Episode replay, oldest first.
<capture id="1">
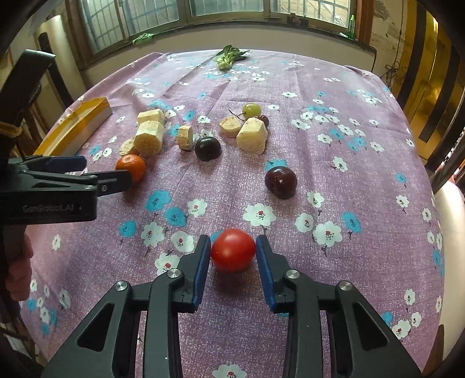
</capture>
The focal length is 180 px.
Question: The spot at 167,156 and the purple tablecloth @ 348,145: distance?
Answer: 235 mm.

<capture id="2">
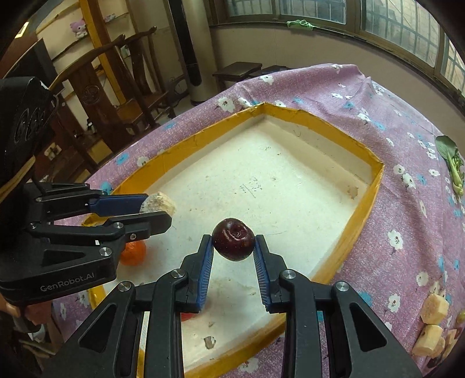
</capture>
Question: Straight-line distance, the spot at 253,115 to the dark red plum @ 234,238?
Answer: 189 mm.

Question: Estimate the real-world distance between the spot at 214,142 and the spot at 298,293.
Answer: 200 mm.

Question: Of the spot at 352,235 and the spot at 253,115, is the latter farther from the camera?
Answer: Yes.

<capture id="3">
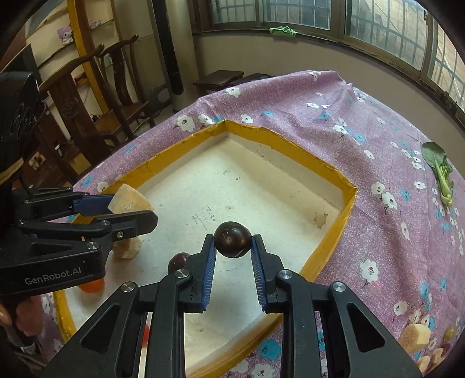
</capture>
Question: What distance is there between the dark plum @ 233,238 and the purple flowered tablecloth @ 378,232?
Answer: 168 mm.

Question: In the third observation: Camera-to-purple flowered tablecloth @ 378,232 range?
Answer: 145 mm.

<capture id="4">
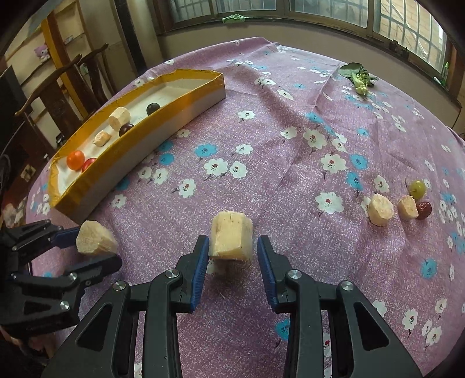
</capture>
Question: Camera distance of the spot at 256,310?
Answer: 107 mm.

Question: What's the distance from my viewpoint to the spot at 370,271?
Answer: 104 mm.

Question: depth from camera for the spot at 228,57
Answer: 418 mm.

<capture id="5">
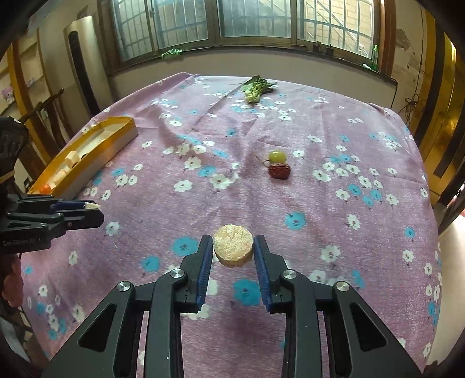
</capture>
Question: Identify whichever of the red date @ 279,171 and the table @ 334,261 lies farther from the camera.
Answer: The red date.

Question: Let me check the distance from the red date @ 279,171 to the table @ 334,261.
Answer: 129 mm.

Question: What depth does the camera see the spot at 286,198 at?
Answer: 208 mm.

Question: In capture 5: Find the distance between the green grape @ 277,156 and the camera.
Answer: 235 mm.

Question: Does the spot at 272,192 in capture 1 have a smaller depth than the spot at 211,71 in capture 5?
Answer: Yes.

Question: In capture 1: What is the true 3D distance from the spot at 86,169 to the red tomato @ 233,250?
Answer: 258 mm.

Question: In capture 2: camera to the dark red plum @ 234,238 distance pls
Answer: 109 mm.

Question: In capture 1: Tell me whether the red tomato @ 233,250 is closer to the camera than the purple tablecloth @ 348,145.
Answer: Yes.

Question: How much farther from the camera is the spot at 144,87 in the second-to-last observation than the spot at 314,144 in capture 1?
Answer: 100 mm.

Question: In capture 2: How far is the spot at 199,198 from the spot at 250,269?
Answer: 92 mm.

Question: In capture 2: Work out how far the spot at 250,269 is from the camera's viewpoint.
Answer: 145 mm.

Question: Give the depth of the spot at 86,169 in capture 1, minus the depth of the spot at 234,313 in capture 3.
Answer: 87 mm.

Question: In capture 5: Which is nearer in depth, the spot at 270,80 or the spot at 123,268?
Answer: The spot at 123,268.

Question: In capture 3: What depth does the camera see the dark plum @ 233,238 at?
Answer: 108 mm.

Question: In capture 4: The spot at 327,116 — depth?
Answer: 209 mm.

